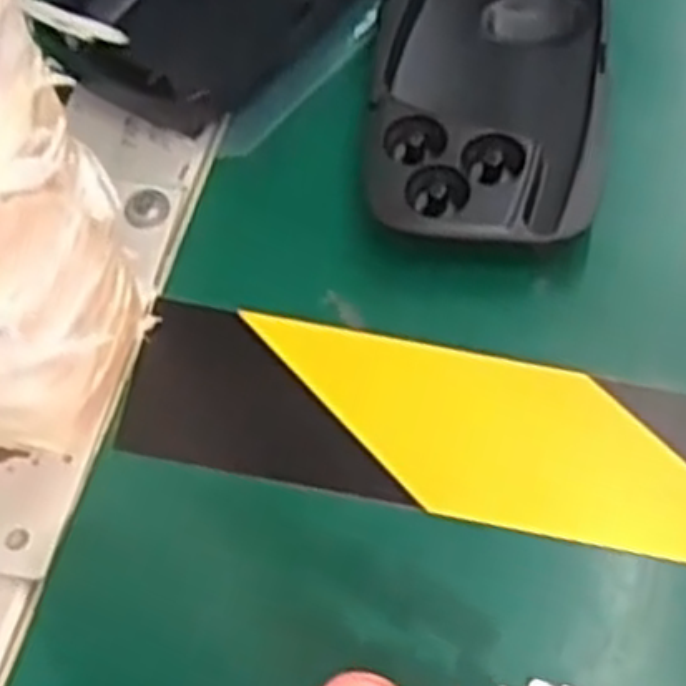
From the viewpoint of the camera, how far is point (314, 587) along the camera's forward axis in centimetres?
22.1

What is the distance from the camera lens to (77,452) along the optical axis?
0.24 metres

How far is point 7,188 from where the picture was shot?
18.8cm

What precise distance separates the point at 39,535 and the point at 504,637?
95 mm

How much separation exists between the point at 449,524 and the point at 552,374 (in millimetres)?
41

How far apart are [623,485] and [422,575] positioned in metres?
0.05

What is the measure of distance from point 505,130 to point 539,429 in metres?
0.07

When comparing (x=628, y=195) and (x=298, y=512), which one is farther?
(x=628, y=195)

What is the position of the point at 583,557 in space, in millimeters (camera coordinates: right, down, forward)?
(48, 43, 221)

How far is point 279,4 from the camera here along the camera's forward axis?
30.9cm

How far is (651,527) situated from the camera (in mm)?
223

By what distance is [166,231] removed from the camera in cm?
27.2

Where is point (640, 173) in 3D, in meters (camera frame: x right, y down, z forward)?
(0.190, -0.107, 0.724)

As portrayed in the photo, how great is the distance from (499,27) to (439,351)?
0.310ft

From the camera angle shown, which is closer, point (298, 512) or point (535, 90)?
point (298, 512)

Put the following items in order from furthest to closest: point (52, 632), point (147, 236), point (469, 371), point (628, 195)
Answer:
1. point (628, 195)
2. point (147, 236)
3. point (469, 371)
4. point (52, 632)

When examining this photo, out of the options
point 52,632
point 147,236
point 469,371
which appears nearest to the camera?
point 52,632

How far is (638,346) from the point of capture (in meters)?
0.81

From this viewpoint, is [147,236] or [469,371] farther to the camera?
[147,236]

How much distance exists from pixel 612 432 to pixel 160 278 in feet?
0.35

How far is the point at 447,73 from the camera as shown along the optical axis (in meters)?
0.28

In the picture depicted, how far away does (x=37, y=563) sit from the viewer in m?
0.23

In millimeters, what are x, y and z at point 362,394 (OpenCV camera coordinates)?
(4, 11, 244)
